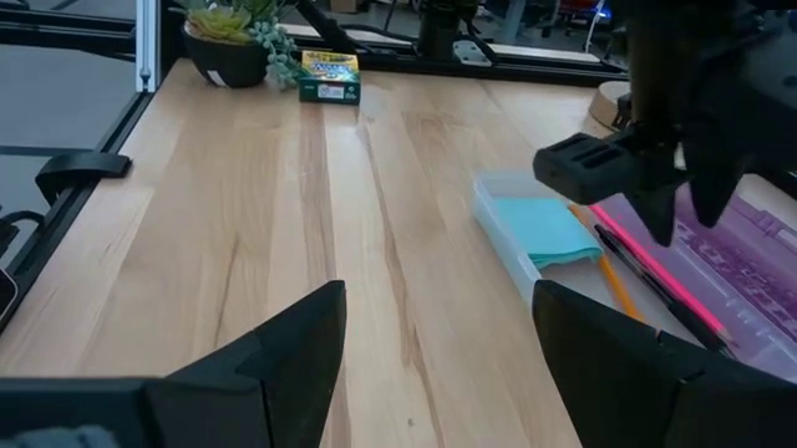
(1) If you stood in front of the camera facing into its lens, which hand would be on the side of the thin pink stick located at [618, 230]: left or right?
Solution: left
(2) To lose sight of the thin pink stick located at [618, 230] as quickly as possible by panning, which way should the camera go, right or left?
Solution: left
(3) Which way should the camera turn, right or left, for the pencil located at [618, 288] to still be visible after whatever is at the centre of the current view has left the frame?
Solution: right
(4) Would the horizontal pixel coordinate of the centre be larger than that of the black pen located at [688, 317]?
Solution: no
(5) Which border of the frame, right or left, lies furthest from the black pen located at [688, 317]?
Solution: left
